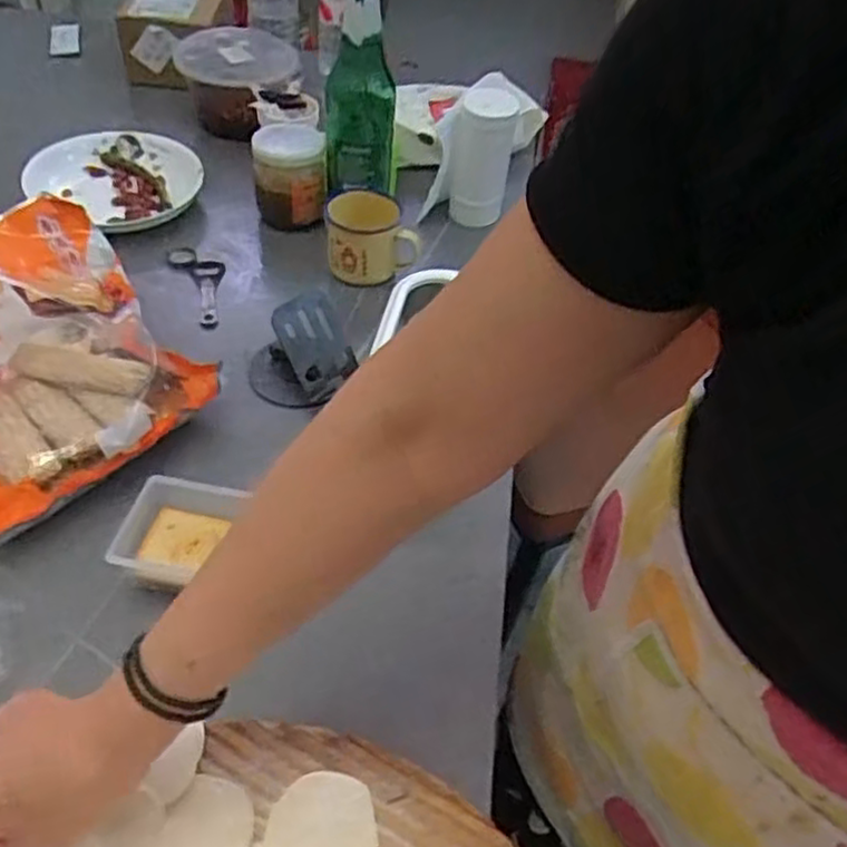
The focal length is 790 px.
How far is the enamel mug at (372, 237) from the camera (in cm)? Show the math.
Edge pixels: (372, 190), (372, 286)
Actual span ≈ 9.6 cm
Span in pixels = 286 − 190 = 96 px
Depth = focal length × actual span ÷ span in pixels = 790 × 9.6 ÷ 96 = 79.0 cm
